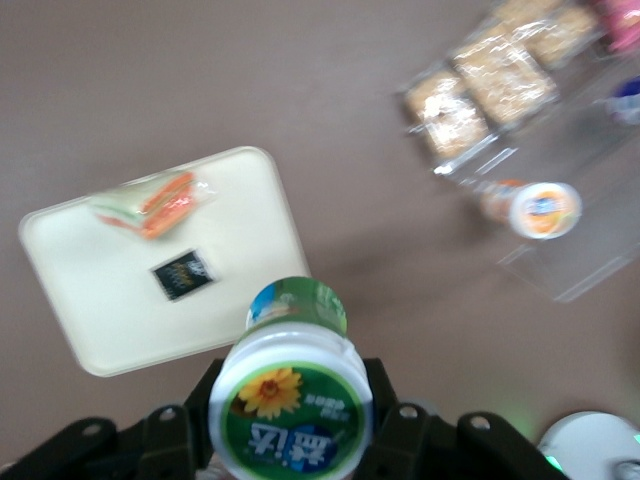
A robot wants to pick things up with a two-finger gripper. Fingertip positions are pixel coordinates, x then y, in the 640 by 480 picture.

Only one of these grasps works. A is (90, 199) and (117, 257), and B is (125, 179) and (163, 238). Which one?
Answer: B

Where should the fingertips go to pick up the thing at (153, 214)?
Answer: [[124, 180], [152, 241]]

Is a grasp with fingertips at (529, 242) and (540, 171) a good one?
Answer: Yes

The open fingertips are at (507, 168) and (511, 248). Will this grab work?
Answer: Yes

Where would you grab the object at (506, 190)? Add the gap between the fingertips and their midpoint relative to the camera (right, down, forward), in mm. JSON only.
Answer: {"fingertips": [[517, 243], [541, 172]], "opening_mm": 76, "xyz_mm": [212, -34, 396]}

